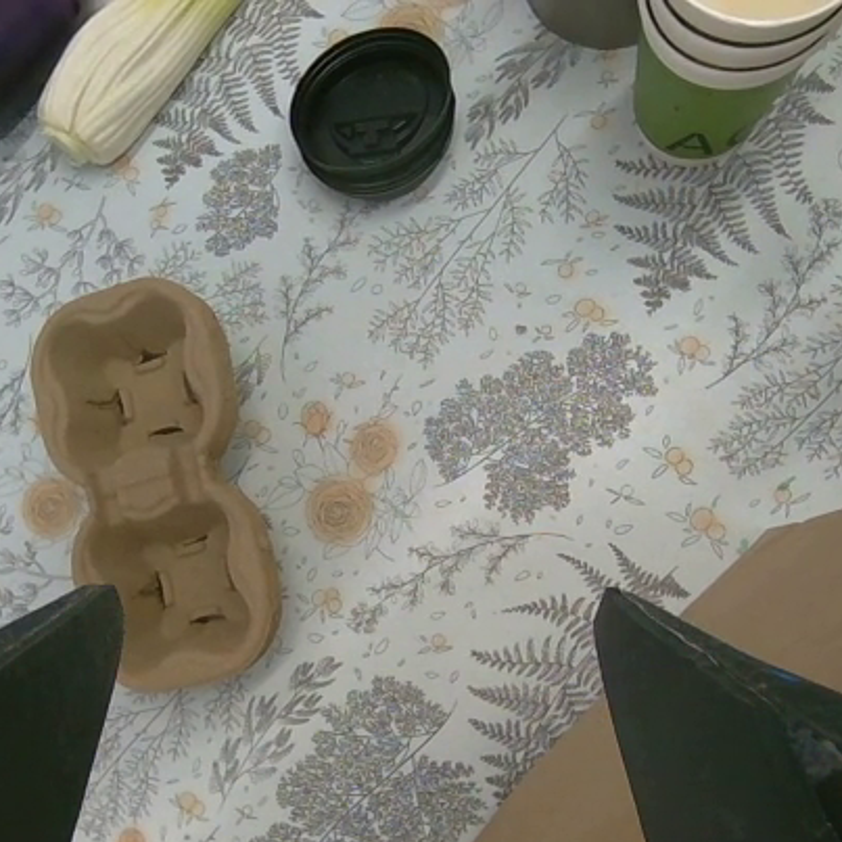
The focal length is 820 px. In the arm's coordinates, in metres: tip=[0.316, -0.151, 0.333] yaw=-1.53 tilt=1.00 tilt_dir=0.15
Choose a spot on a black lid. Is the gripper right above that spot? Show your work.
Black lid: at (375, 103)
Spot straight below the gripper: (455, 606)
Offset right in the picture: about -0.042 m
Offset up in the picture: about 0.282 m
Picture right, in the arm's axes = (cos(yaw), sin(yaw)) = (cos(-1.53), sin(-1.53)) = (0.041, -0.999)
Picture up, in the arm's axes = (-sin(yaw), cos(yaw)) = (0.999, 0.041)
Move = offset right * picture right + offset up * picture up = -0.042 * (0.041, -0.999) + 0.282 * (0.999, 0.041) = (0.280, 0.054) m
Target = tip + move = (0.316, -0.151) + (0.280, 0.054) = (0.596, -0.097) m
Length of the move = sqrt(0.280^2 + 0.054^2) = 0.285 m
Lined up (within 0.02 m)? 0.285 >= 0.02, so no
